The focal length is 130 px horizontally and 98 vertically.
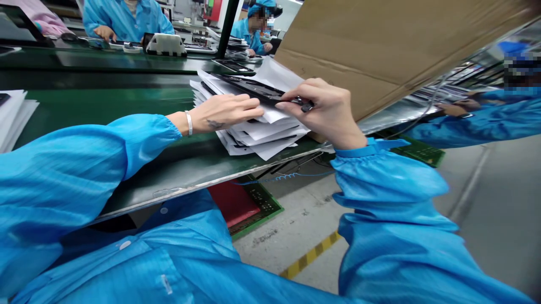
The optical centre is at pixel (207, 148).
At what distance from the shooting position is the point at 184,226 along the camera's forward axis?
320 mm

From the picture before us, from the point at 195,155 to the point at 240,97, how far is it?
174mm

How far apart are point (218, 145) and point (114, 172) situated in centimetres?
22.0

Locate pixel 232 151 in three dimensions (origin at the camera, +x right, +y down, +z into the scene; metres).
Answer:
(0.056, 0.008, 0.303)

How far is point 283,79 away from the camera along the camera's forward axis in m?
0.356

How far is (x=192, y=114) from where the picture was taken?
22.2 centimetres

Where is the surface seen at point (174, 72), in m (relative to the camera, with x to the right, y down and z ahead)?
(-0.308, -0.933, 1.235)

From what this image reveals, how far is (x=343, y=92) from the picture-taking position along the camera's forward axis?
0.173m

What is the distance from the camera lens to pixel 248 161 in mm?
302

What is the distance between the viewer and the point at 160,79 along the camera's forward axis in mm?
1243

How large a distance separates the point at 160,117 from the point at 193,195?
34.7 cm

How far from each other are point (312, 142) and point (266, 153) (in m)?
0.207

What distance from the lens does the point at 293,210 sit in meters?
0.947

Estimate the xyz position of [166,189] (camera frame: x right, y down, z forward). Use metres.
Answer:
(-0.070, 0.091, 0.228)

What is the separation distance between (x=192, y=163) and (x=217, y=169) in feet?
0.181

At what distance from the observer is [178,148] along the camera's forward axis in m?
0.311

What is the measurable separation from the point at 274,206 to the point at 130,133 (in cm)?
90.1

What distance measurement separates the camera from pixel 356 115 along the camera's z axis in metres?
0.296
